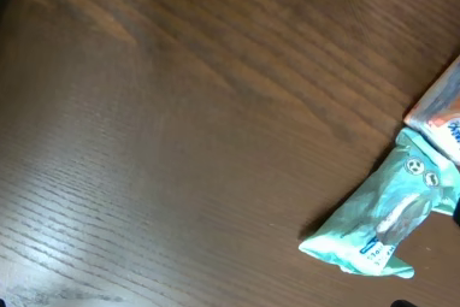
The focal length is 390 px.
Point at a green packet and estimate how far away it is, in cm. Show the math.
Position in the image: (416, 184)
Edge pixels: (346, 271), (446, 158)
Apparent span = √((446 − 346)² + (271 − 158)²) = 151 px
True span ≈ 11.3 cm
Distance = focal length × true span ÷ apparent span = 390 × 11.3 ÷ 151 = 29.2 cm
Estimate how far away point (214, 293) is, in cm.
32.0
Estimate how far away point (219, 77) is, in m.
0.285
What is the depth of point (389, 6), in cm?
29.1
